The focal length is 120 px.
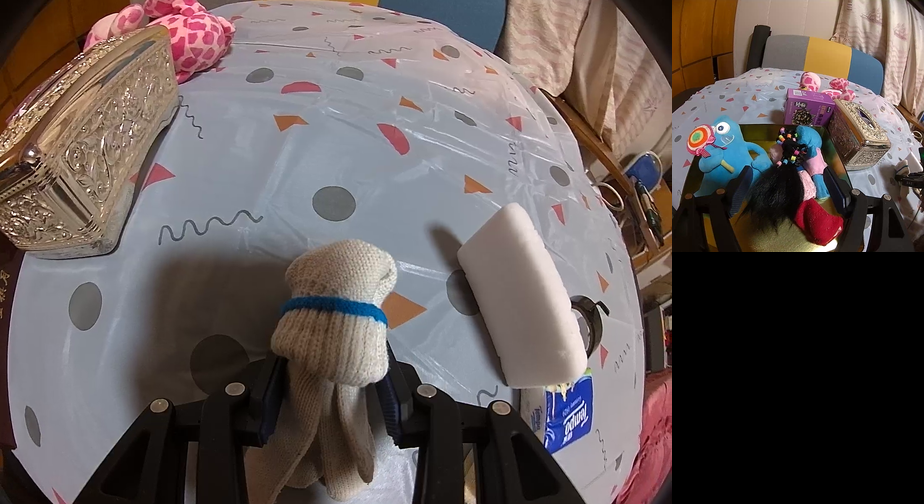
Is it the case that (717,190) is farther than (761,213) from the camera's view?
No

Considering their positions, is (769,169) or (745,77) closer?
(769,169)

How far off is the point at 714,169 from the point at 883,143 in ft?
1.068

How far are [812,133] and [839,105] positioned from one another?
116 millimetres

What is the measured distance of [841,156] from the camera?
0.250 meters

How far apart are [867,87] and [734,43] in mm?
1517

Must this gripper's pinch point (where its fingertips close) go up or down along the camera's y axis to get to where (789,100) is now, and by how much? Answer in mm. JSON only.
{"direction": "up", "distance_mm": 105}

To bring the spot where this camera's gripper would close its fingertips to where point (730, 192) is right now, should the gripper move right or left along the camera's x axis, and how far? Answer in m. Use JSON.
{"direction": "left", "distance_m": 0.034}

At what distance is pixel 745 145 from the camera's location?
193mm

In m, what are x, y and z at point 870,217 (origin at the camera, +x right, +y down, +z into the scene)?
(0.161, 0.187, 0.161)

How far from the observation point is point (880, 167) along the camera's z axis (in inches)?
11.14

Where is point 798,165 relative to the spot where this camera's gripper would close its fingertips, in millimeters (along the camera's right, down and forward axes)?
(13, 18, 60)

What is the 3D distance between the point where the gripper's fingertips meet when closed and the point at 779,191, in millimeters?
38

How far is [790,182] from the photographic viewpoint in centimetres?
14.4

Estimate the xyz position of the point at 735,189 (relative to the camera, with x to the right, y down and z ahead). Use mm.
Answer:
(-43, 44, 65)

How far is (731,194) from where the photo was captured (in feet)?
0.198

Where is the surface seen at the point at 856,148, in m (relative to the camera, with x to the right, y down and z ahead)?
(0.115, 0.042, 0.210)

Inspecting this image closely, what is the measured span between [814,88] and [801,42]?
751mm

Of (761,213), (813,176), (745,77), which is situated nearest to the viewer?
(761,213)

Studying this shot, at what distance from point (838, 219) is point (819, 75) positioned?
833 millimetres

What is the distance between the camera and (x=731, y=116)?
345 mm

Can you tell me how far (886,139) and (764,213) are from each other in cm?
28.2

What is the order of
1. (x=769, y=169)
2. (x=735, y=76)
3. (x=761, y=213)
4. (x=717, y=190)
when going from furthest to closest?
1. (x=735, y=76)
2. (x=769, y=169)
3. (x=761, y=213)
4. (x=717, y=190)

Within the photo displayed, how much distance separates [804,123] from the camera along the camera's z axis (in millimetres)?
313

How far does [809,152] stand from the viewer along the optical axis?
0.194m

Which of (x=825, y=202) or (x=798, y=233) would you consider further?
(x=825, y=202)

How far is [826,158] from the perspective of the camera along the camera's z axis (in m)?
0.260
